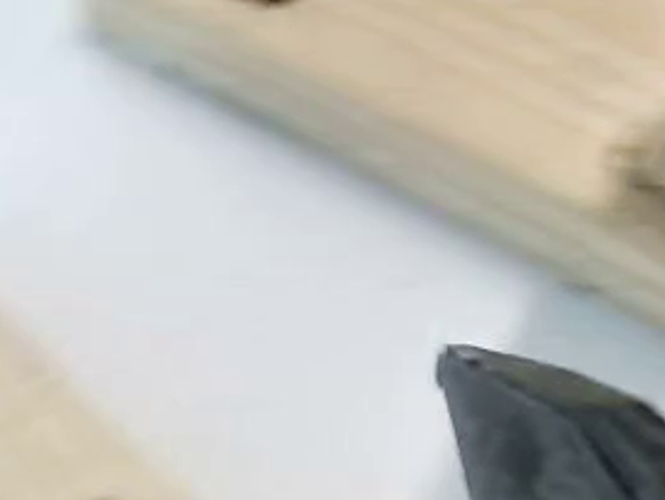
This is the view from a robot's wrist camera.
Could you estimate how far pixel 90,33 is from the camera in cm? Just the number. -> 25.9
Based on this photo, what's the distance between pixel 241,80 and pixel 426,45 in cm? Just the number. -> 5.5
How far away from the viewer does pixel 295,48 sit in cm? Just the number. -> 22.4
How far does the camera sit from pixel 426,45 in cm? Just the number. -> 22.9
